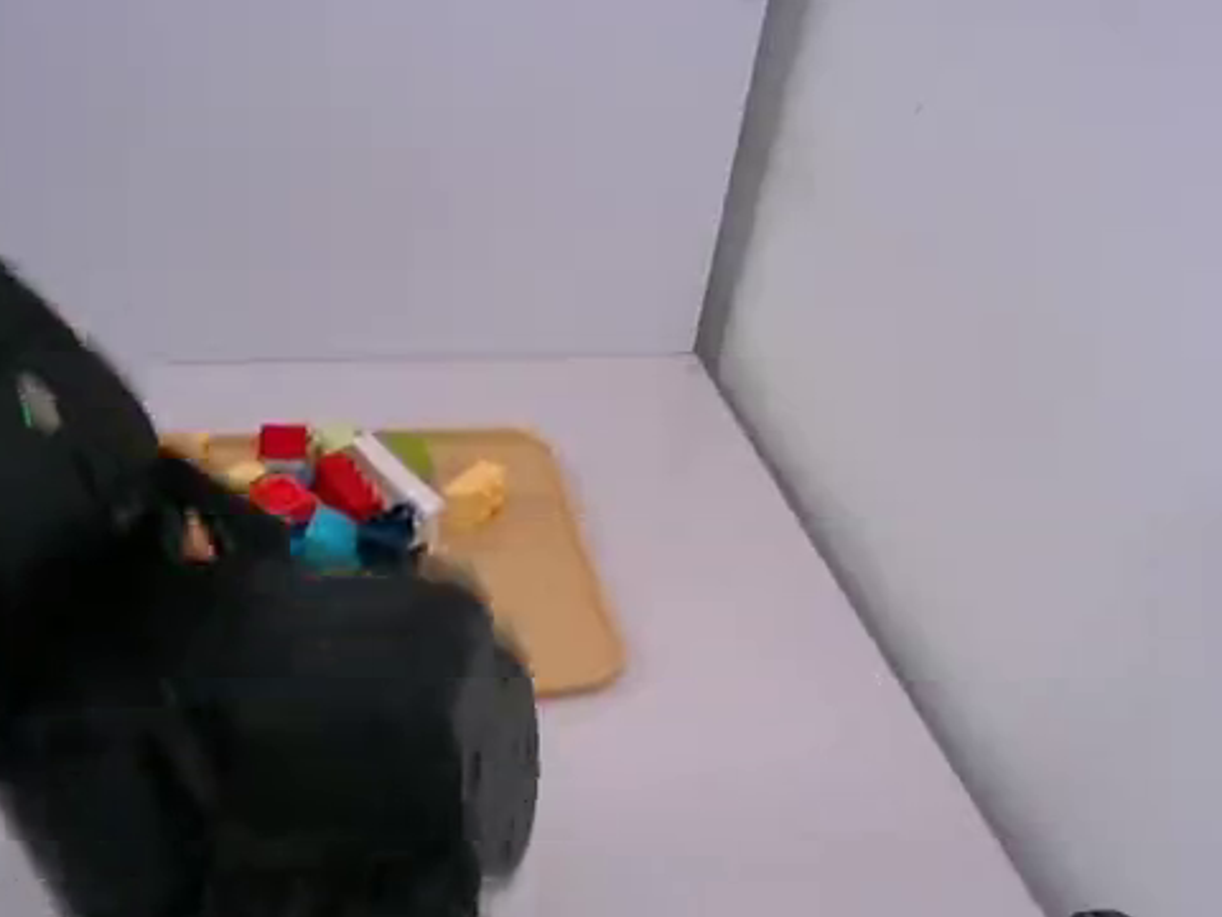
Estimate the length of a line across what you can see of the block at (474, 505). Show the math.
Physical span ≈ 4.4 cm
Edges: (474, 464), (474, 528)
Span in the image = 528 − 464 = 64 px
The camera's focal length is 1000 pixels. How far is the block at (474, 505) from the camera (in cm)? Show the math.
Distance from the camera = focal length × physical span ÷ span in the image = 1000 × 4.4 ÷ 64 = 68.8 cm
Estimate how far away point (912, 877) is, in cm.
53.7
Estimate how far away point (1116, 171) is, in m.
0.483
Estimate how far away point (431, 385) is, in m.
0.833
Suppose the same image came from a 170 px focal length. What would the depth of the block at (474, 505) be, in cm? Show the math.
Distance from the camera = focal length × physical span ÷ span in the image = 170 × 4.4 ÷ 64 = 11.7 cm
